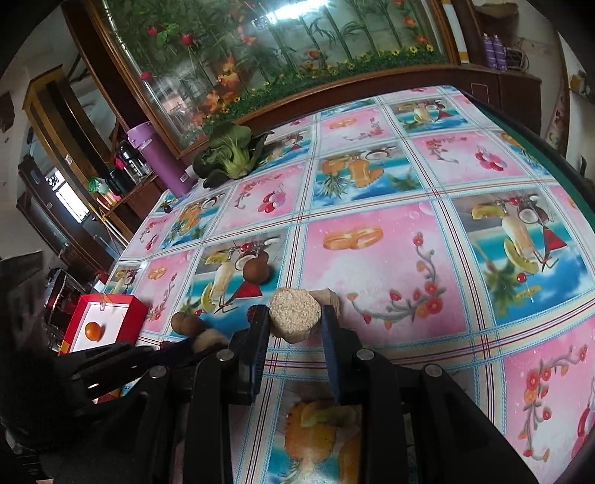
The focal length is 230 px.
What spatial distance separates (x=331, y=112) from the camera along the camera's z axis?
42.4 cm

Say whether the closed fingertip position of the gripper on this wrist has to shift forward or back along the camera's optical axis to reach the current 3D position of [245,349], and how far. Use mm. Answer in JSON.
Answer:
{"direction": "back", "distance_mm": 47}

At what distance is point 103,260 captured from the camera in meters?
2.709

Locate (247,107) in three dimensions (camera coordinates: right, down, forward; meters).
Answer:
(-0.271, -0.821, 1.100)

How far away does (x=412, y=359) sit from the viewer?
11.5 centimetres

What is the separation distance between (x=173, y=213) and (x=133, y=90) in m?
1.329

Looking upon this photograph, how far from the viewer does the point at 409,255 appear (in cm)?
16.3

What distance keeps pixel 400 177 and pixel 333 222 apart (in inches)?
3.79

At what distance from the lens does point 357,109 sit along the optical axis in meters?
0.389

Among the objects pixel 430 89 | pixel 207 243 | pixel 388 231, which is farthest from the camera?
pixel 430 89

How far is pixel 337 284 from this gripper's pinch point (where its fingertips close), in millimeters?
56

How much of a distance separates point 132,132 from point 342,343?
580 mm

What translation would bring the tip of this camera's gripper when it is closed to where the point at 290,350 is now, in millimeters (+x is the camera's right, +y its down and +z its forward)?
(-4, 34, 23)

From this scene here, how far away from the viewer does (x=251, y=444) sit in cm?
11.1

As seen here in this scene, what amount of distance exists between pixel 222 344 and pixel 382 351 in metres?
0.103

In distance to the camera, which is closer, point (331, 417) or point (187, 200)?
point (331, 417)

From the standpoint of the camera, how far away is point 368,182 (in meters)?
0.242

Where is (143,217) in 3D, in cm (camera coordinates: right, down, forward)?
(-121.3, -27.4, 153.4)

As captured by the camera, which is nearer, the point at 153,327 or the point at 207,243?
the point at 153,327

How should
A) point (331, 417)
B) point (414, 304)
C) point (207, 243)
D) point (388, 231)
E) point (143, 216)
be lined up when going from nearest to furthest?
point (331, 417), point (414, 304), point (388, 231), point (207, 243), point (143, 216)

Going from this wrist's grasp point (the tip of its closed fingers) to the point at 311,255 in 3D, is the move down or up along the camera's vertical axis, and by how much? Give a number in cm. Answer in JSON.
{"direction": "up", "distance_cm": 3.3}

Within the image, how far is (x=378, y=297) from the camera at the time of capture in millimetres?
152

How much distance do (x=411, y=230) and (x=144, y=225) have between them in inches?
21.91

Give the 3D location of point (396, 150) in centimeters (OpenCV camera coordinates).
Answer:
(13.9, -13.8, 26.7)

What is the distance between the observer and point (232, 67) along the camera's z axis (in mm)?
908

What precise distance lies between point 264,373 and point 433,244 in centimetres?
16.1

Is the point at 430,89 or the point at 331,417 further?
the point at 430,89
